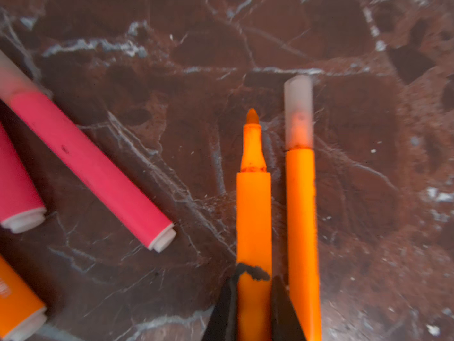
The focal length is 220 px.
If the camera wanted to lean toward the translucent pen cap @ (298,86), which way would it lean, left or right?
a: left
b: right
b
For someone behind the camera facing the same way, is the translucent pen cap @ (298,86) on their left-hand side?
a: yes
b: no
b
